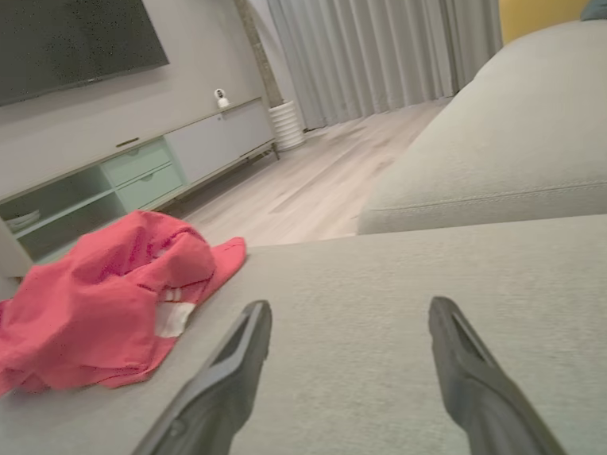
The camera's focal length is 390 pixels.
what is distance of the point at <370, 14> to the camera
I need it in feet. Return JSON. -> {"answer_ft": 11.6}
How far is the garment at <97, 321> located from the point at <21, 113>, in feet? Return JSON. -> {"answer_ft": 7.9}
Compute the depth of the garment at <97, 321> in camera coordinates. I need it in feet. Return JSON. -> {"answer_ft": 1.0}
